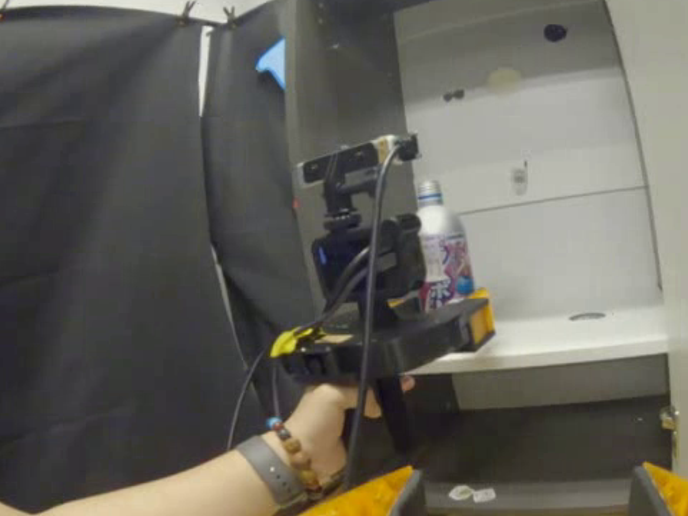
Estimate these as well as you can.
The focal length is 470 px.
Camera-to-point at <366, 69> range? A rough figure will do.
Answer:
Approximately 63 cm
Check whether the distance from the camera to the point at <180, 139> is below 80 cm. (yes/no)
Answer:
No
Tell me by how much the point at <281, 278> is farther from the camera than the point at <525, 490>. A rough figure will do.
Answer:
Approximately 75 cm
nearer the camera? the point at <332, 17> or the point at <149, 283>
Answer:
The point at <332, 17>
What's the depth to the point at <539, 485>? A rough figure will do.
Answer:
Approximately 40 cm
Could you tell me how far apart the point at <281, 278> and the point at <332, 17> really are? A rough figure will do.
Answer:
Approximately 73 cm
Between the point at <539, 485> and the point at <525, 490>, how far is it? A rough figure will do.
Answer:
Approximately 2 cm
